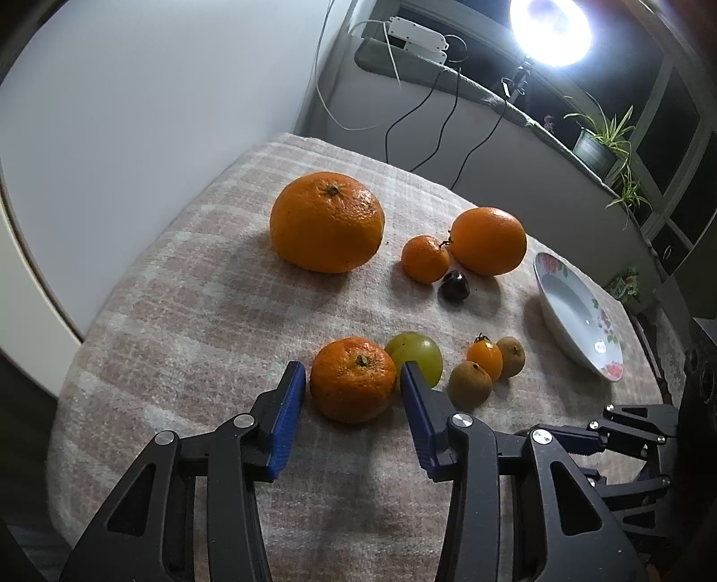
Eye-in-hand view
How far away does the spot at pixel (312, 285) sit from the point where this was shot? 168 millimetres
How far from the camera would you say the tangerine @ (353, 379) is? 104 millimetres
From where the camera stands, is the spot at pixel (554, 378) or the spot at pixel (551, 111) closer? the spot at pixel (554, 378)
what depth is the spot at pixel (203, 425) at 97 millimetres
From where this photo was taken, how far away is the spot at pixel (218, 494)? 47 millimetres
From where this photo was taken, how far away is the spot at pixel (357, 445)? 114 millimetres
